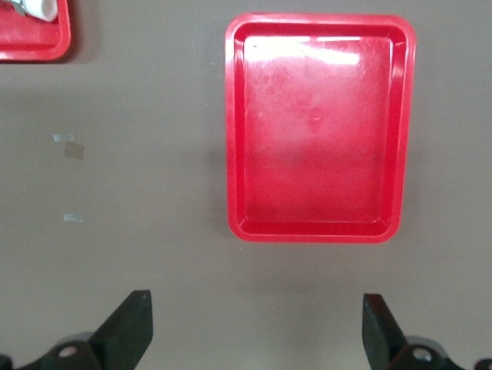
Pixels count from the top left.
What would you say the width of the red tray is, in cm? Format: JSON -> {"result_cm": 26}
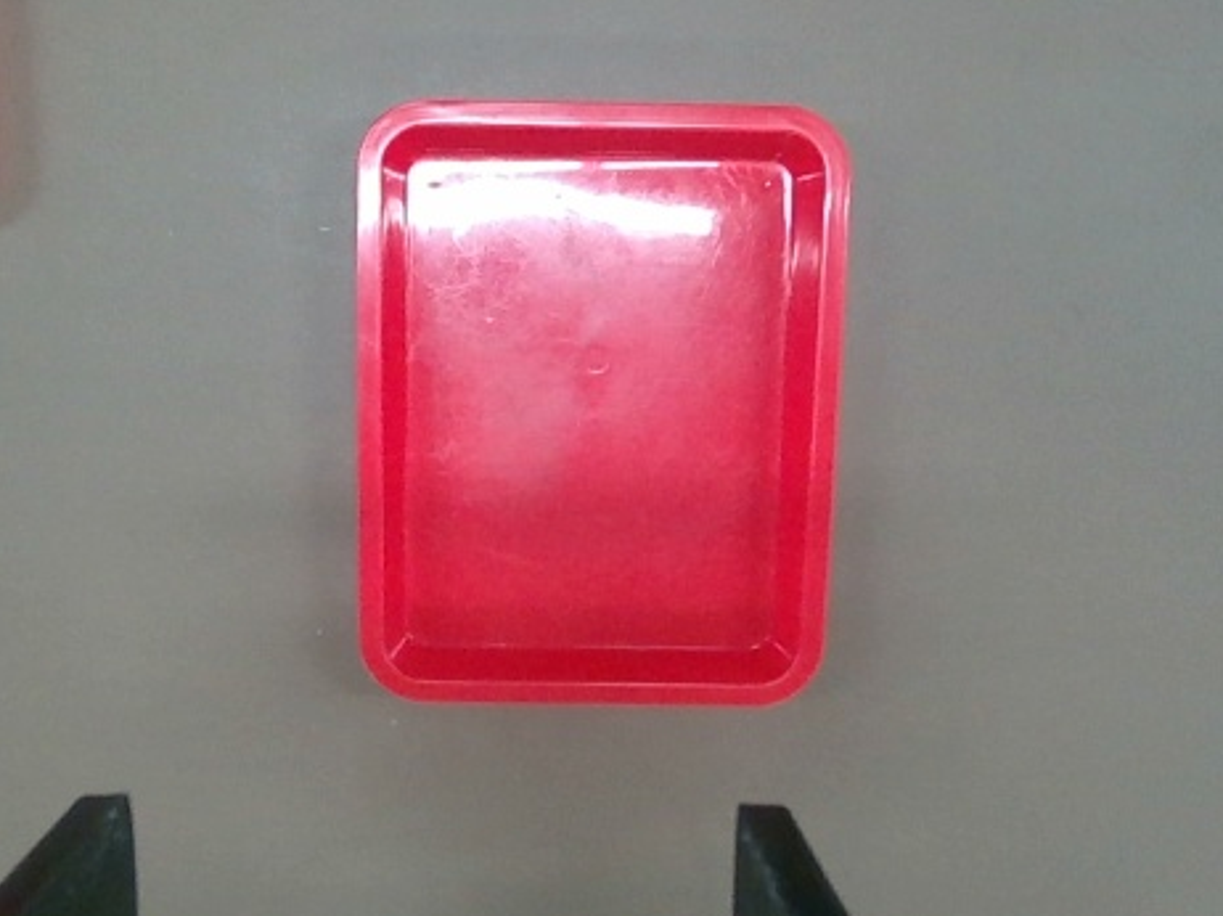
What would you say the width of the plain red plastic tray is, in cm? Format: JSON -> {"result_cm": 26}
